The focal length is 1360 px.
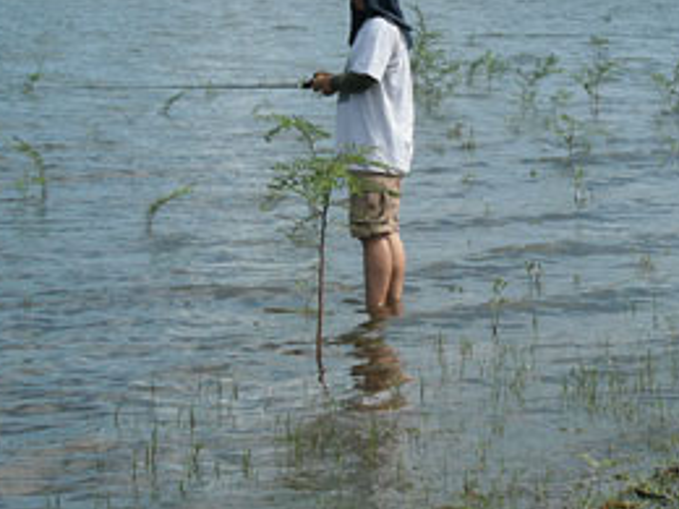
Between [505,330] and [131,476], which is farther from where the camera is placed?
[505,330]

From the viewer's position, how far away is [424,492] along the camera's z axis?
6943 mm

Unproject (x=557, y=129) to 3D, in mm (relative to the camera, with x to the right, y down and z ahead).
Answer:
(3514, -2019, 21681)

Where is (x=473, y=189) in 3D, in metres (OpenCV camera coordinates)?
(1.67, -0.81, 16.77)

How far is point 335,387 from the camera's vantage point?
350 inches

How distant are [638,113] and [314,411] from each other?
699 inches

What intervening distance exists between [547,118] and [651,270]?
1164cm

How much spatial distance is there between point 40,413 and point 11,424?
0.80 ft

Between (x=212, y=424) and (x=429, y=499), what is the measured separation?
1.88 m

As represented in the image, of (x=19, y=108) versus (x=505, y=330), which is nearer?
(x=505, y=330)

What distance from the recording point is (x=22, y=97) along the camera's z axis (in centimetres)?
2742

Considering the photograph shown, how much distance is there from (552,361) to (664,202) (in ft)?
22.8

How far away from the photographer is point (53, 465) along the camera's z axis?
24.8 feet

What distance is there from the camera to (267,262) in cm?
1295

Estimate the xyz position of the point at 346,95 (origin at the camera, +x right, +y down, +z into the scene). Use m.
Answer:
(0.05, -1.12, 9.54)

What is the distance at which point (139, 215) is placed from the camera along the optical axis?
15.4 m

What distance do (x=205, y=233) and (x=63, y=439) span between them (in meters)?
6.50

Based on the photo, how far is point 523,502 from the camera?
672 centimetres

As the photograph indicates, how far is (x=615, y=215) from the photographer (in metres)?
14.9

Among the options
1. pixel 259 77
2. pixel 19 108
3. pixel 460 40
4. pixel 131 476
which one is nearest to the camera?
pixel 131 476

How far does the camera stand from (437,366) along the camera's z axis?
923 centimetres

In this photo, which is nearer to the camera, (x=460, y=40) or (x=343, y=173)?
(x=343, y=173)

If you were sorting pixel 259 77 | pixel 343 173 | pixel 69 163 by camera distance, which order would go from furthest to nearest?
pixel 259 77 > pixel 69 163 > pixel 343 173
